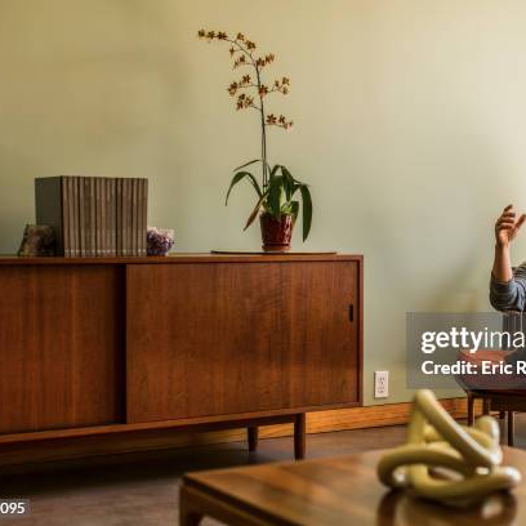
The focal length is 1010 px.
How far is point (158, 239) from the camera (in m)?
3.297
